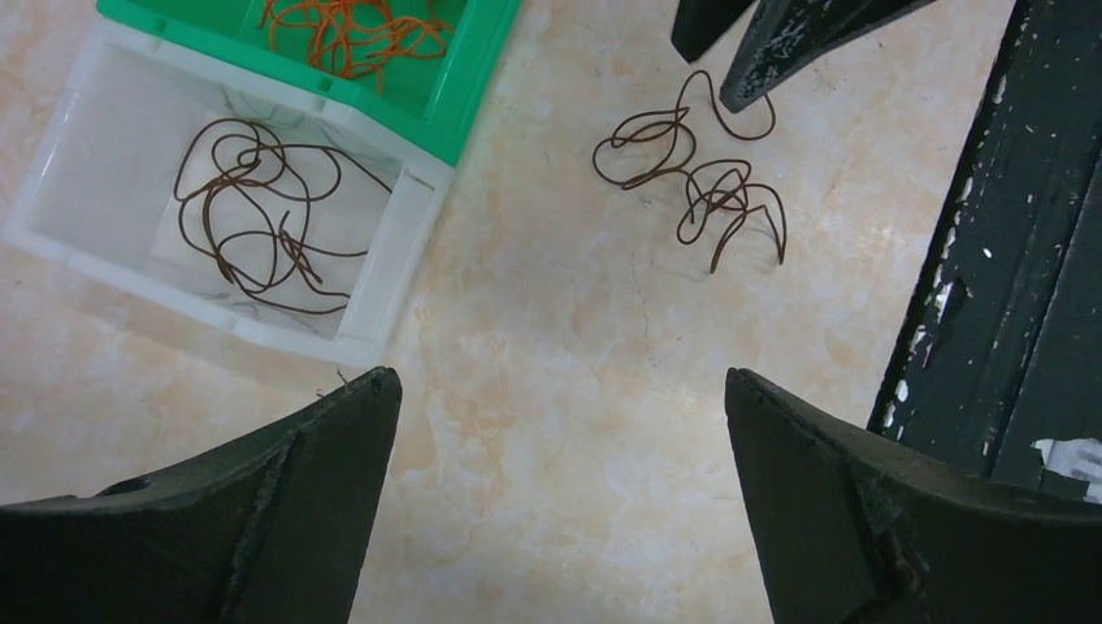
- How wide does the hand have to open to take the white bin at 151,90?
- 11.9 centimeters
- Guess how far the white bin at 151,90 is from the lens.
- 30.2 centimeters
